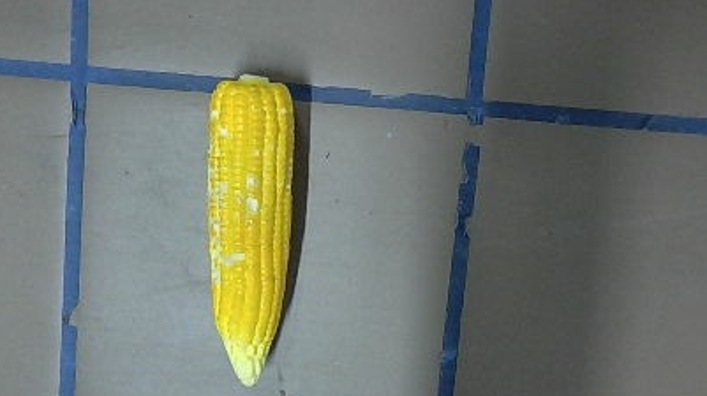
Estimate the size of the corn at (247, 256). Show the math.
True size ~ 19.1 cm
Opposite edges: (244, 384), (253, 76)
Size in the image = sqrt((253 - 244)**2 + (384 - 76)**2) = 308 px
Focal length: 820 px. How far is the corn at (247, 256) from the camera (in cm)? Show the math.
Distance from the camera = focal length * true size / size in the image = 820 * 19.1 / 308 = 50.9 cm
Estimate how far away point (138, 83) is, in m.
0.490
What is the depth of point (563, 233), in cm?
49.6
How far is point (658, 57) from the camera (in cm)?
47.8
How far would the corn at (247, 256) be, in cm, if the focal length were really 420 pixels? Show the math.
Distance from the camera = focal length * true size / size in the image = 420 * 19.1 / 308 = 26.0 cm
